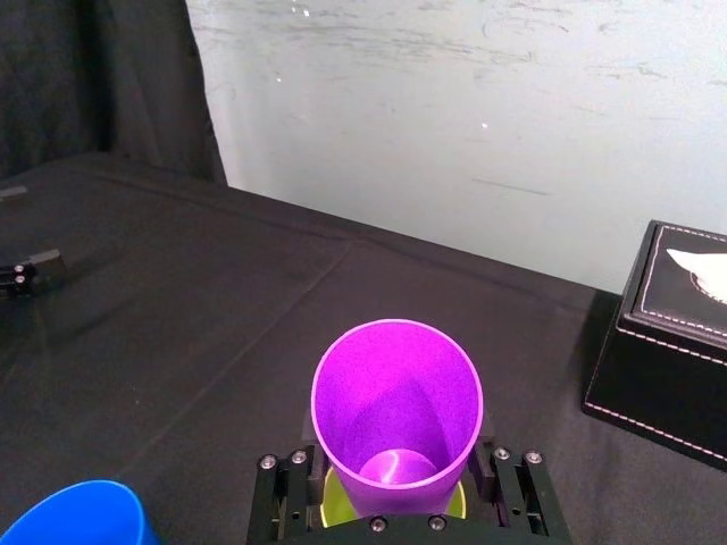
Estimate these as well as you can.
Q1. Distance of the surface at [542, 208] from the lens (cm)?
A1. 68.5 centimetres

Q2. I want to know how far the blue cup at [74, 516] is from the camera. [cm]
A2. 21.4 centimetres

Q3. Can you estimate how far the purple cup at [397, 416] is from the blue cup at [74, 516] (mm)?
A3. 165 millimetres

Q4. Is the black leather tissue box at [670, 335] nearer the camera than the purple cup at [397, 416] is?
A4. no

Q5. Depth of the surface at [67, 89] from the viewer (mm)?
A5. 723 millimetres

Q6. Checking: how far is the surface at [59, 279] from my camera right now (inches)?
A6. 19.0 inches

